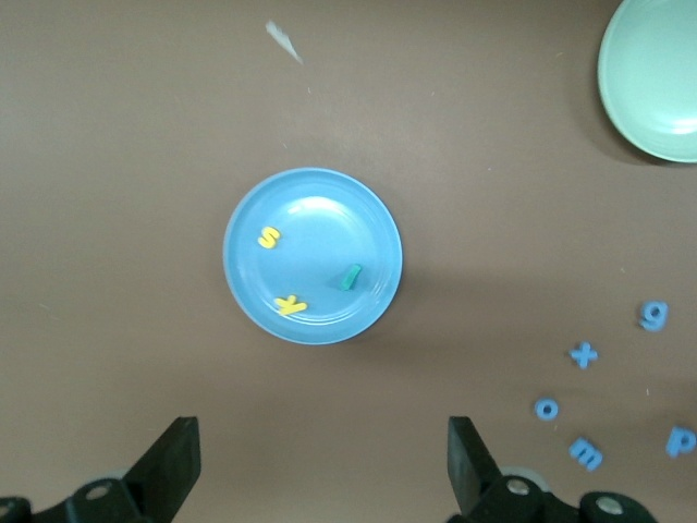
The forward offset of the blue plate at pixel column 313, row 245 from the gripper's fingertips along the gripper's axis is 32.4 cm.
To be in line with the blue plate at pixel column 313, row 245, the fingertips should slide 3.4 cm left.
